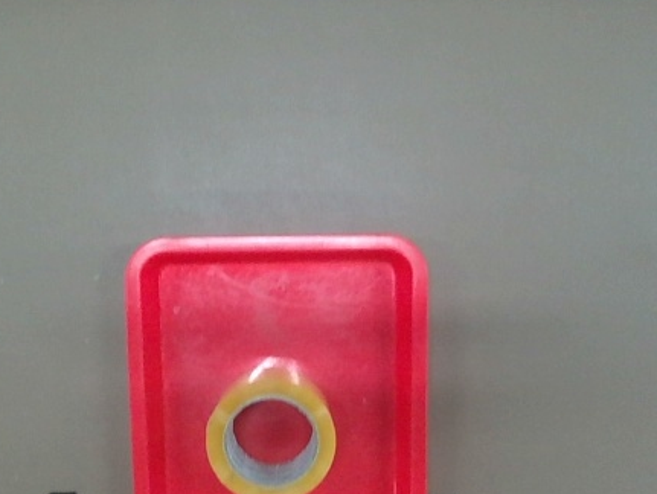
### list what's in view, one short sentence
A red tray and a roll of yellowish tape on a grey surface.

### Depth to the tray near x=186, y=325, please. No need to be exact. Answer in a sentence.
Its depth is about 54 centimetres.

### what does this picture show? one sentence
A roll of yellowish, clear-looking tape sits in a red rounded-corner tray on a plain grey surface, with the tray cut off by the bottom of the frame.

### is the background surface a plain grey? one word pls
Yes

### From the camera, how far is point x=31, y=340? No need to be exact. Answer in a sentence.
The camera is 53 centimetres from point x=31, y=340.

